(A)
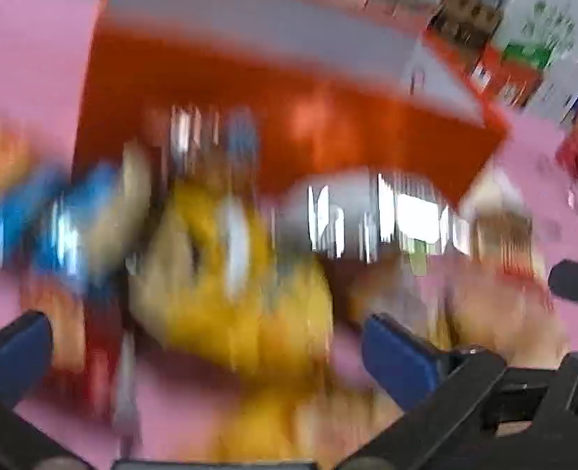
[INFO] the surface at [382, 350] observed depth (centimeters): 12.9
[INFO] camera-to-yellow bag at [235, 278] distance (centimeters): 22.7
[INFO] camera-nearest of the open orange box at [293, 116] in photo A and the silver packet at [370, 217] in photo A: silver packet
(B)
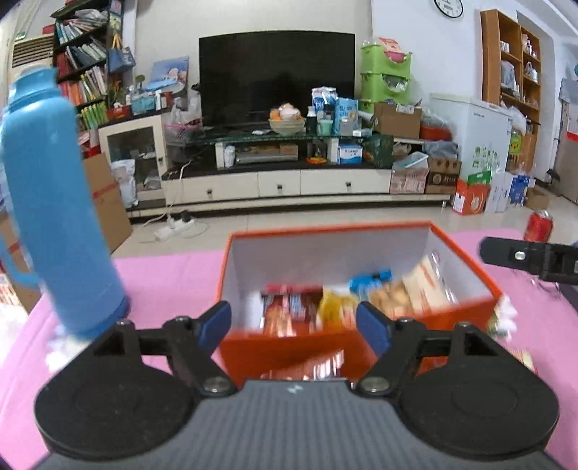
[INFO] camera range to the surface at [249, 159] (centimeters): 149.2
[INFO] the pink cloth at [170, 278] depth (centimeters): 41.1
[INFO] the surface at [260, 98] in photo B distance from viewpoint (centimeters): 154.3
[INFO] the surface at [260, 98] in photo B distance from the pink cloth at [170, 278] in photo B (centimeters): 149.3
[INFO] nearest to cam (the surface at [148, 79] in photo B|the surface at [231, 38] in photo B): surface at [231, 38] in photo B
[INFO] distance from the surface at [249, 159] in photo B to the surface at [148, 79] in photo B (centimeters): 117.4
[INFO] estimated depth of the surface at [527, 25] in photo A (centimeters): 180.2
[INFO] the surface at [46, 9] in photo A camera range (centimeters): 43.2
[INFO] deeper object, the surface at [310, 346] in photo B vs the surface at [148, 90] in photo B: surface at [148, 90] in photo B
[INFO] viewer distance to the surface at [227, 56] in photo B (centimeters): 137.7
